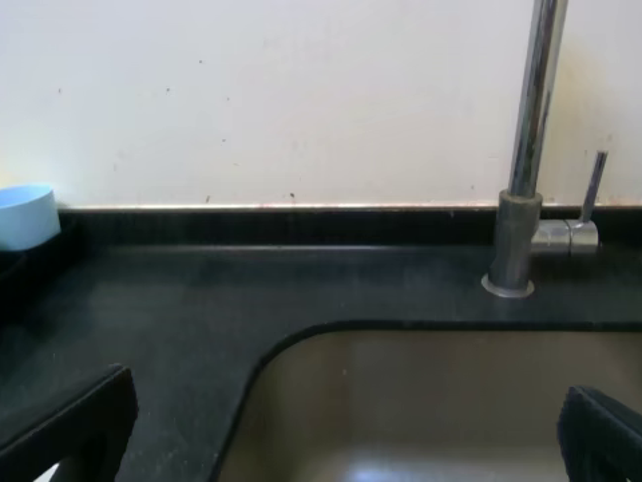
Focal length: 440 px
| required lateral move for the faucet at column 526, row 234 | Right |
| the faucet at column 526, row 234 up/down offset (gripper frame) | Down 0.105 m |
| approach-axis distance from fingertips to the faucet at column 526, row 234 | 0.291 m |
